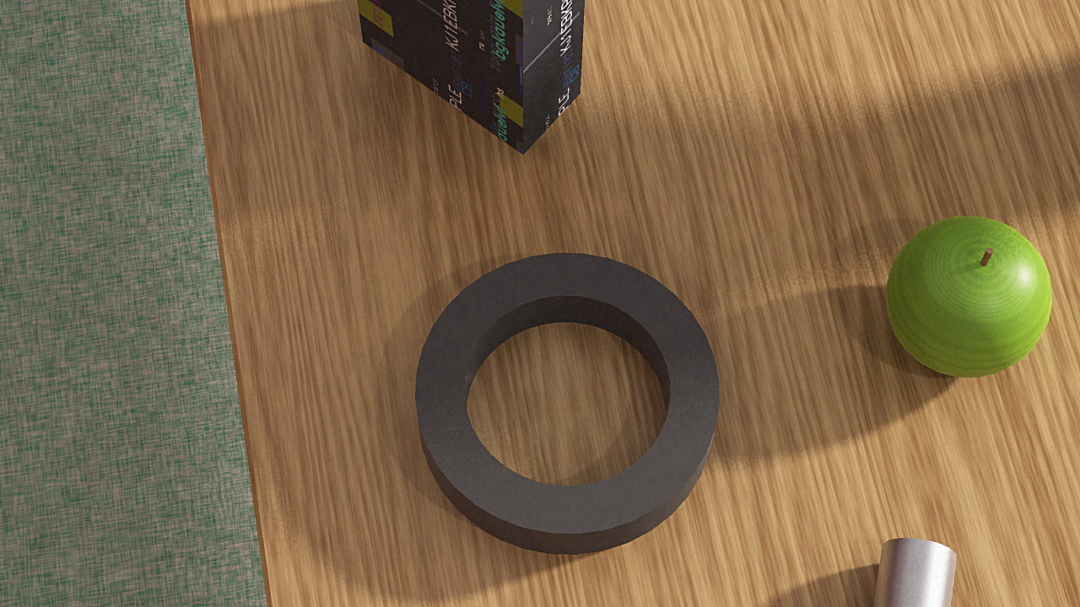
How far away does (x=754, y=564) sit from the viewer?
716 millimetres

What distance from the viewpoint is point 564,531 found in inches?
27.39

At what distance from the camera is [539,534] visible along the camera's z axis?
70.0 centimetres

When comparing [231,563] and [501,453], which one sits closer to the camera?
[501,453]

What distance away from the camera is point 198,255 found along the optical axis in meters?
1.55

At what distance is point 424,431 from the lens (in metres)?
0.71

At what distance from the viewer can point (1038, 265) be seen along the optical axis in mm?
715

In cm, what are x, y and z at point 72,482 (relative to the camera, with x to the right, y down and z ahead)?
(-35.1, 13.5, 146.9)

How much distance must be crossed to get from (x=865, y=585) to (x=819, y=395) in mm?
76

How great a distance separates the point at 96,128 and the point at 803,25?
916 mm

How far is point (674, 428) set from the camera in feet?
2.34

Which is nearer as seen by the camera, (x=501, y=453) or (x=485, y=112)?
(x=501, y=453)

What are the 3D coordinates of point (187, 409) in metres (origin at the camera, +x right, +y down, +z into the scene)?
(-0.269, 0.081, 1.495)

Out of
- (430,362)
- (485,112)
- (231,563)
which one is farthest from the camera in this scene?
(231,563)

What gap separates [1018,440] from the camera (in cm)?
73.8

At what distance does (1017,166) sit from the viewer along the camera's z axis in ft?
2.59

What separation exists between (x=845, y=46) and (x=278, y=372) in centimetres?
27.1

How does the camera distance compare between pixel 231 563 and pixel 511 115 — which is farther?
pixel 231 563

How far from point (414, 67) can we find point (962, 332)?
9.69 inches

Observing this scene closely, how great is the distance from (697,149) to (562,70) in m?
0.07

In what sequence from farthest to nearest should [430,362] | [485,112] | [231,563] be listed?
[231,563], [485,112], [430,362]

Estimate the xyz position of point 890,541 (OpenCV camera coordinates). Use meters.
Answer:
(0.125, 0.085, 0.699)

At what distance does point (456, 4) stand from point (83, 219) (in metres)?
0.90
